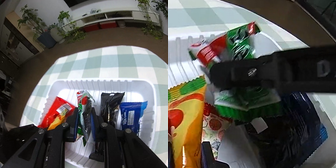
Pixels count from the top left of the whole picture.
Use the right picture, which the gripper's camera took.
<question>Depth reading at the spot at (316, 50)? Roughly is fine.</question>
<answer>10cm</answer>
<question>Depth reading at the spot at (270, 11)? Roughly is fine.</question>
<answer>192cm</answer>
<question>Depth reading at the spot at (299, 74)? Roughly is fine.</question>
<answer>10cm</answer>
